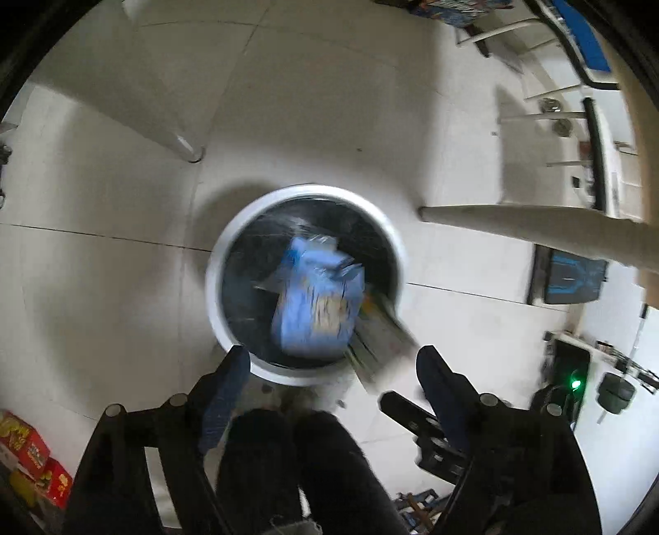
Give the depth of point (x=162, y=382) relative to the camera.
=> 0.496m
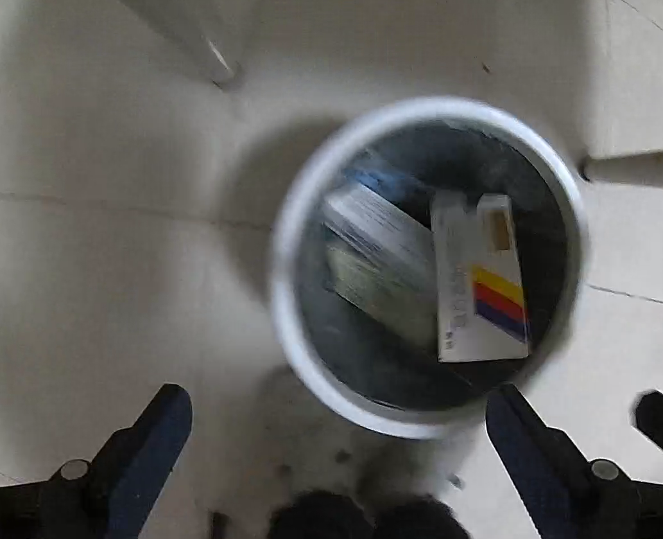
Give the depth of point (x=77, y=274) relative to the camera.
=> 0.499m
